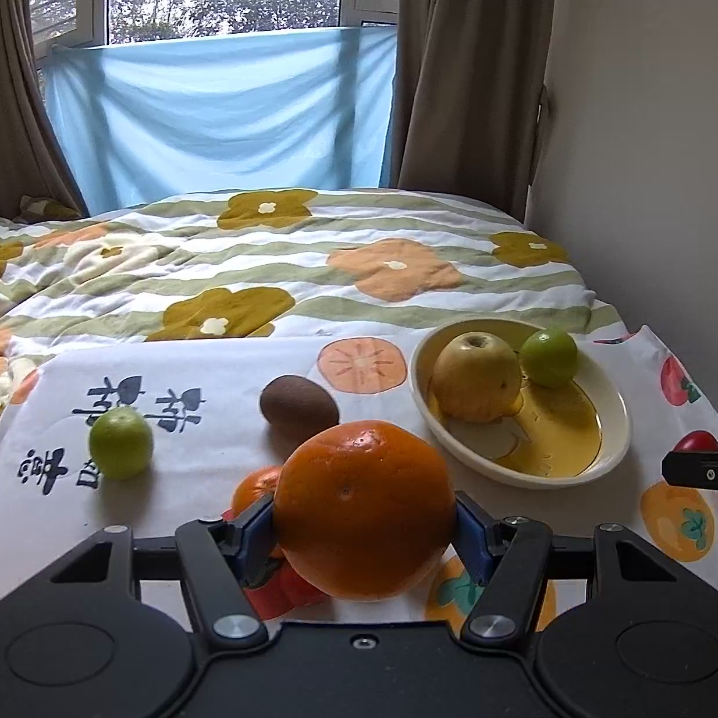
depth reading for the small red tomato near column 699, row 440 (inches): 7.0
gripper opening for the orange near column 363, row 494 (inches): 2.1
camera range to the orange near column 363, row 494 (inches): 4.6
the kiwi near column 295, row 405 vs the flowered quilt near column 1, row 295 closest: kiwi
